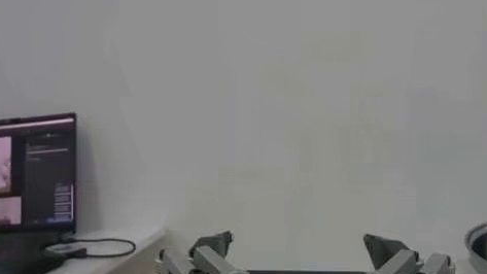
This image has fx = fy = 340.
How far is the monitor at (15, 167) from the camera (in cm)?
71.6
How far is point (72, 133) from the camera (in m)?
0.706
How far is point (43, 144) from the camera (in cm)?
71.0
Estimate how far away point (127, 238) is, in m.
0.639
